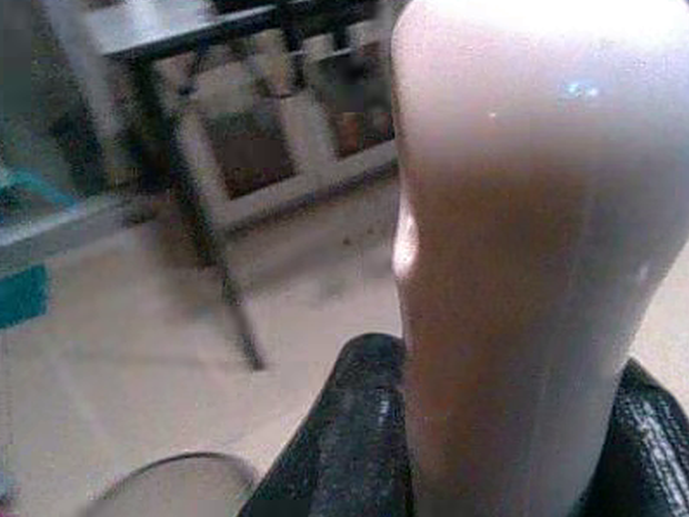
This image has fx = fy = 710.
[INFO] true distance pixel [116, 516] to pixel [173, 483]: 3 in
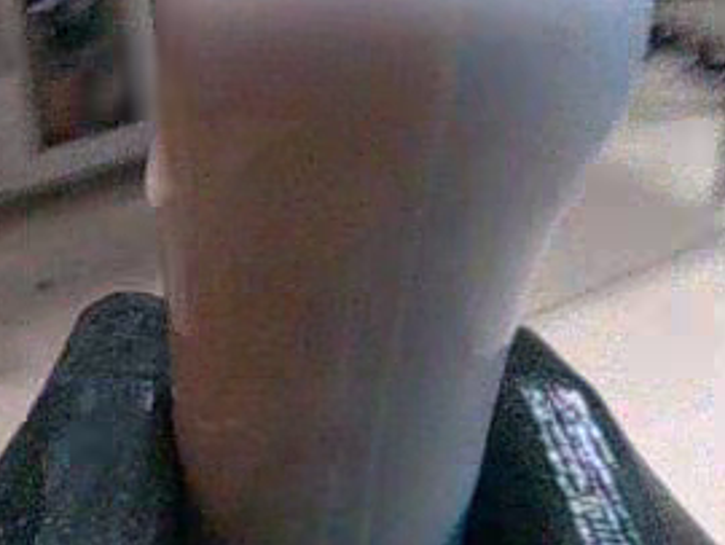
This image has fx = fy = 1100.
[INFO] true distance pixel [210, 393] to pixel [554, 406]: 1 in
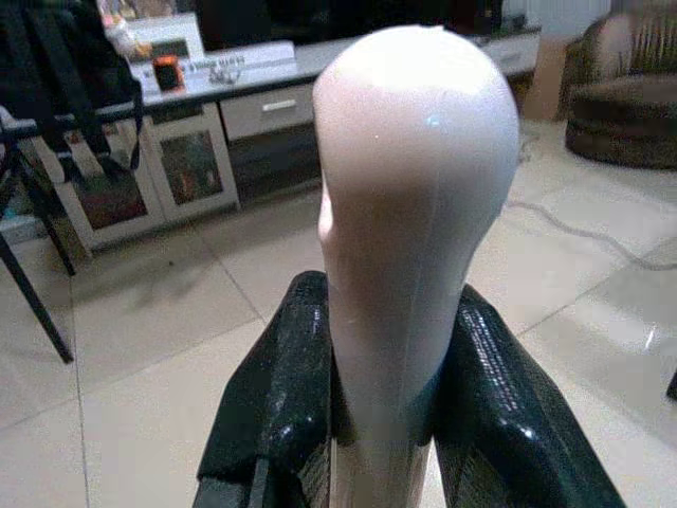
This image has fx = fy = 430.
[INFO] true distance pixel [416, 384] to pixel [180, 95]: 43 in
